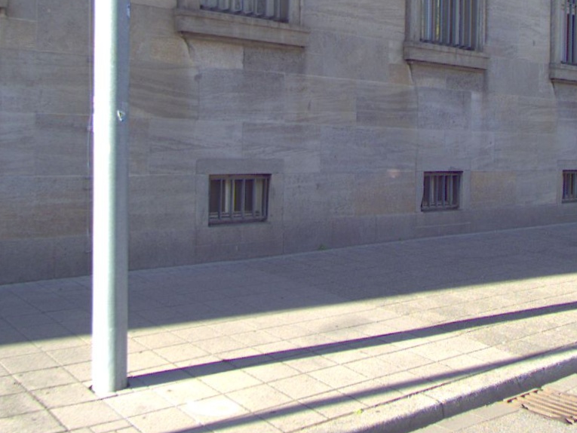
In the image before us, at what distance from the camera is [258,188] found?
8.52 meters

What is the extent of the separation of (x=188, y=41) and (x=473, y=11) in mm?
4675

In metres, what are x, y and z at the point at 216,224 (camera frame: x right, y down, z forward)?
(-0.75, 0.08, 8.06)

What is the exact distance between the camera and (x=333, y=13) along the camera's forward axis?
8.78 m

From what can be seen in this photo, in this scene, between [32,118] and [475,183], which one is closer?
[32,118]

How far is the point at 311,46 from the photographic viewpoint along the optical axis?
8628mm

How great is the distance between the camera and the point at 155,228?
25.0 feet

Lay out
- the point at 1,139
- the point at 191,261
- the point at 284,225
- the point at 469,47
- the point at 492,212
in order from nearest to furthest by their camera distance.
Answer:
the point at 1,139 < the point at 191,261 < the point at 284,225 < the point at 469,47 < the point at 492,212

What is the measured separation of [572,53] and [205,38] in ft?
22.4

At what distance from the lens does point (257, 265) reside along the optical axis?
775cm

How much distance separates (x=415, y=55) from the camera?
31.4 feet

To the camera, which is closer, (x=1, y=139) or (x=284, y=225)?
(x=1, y=139)

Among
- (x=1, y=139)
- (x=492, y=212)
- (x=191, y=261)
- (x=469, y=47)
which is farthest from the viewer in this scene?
(x=492, y=212)

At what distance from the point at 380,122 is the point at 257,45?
80.8 inches

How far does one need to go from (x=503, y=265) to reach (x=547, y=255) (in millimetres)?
1062

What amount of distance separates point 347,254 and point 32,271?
3352 millimetres

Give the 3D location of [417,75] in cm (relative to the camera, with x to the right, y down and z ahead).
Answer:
(173, -179, 977)

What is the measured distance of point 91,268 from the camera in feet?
23.6

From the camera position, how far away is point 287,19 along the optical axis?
8.29m

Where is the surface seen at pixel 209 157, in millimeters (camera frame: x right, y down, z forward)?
(-824, -608, 7937)

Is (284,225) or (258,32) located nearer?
(258,32)

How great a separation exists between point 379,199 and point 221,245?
2.39 m

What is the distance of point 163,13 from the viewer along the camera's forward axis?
747cm
